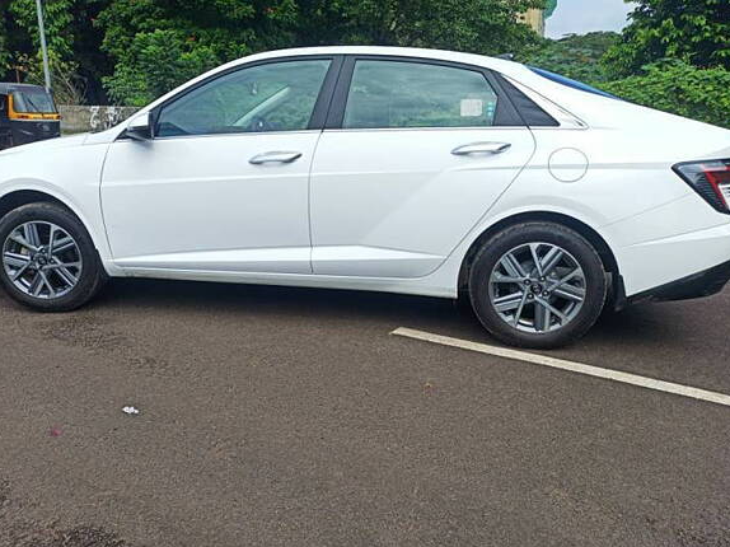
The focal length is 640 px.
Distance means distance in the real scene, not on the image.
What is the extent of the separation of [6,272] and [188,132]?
4.95 feet

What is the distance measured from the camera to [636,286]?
3.45m

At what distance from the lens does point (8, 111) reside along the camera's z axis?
1103 centimetres

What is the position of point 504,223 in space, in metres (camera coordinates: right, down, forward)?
(0.78, -0.28, 3.58)

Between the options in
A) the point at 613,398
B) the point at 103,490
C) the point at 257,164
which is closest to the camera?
the point at 103,490

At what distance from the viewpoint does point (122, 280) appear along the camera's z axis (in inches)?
193

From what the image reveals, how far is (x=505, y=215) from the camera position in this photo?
3.52m

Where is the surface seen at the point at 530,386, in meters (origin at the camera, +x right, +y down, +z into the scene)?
(0.83, 0.57, 3.23)

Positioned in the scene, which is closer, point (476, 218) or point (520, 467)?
point (520, 467)

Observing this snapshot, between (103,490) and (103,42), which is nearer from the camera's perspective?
(103,490)

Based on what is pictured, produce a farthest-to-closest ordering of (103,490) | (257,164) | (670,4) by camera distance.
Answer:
(670,4)
(257,164)
(103,490)

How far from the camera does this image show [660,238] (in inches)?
132

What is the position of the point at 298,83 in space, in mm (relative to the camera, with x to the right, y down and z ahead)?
(-400, -1139, 3815)

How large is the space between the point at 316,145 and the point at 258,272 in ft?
2.74

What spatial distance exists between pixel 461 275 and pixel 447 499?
161 centimetres

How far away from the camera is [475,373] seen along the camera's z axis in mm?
3365

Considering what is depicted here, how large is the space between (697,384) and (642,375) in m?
0.26

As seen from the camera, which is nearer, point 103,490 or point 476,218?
point 103,490

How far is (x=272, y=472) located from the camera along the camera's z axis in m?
2.46

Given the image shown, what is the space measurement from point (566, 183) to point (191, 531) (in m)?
2.48

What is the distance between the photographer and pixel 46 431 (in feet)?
8.86

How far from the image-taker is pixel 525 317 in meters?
3.66

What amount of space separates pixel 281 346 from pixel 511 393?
51.7 inches
